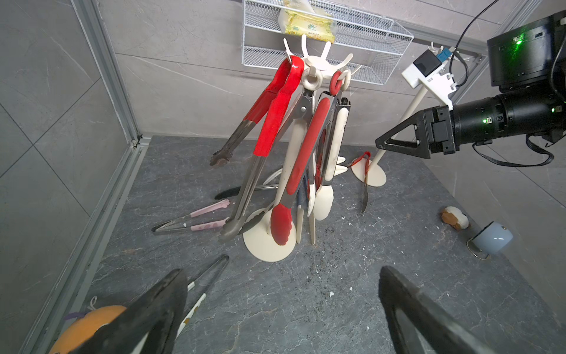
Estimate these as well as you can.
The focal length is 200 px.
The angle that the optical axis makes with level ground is 46 deg.
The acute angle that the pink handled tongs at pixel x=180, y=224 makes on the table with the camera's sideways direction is 31 deg.
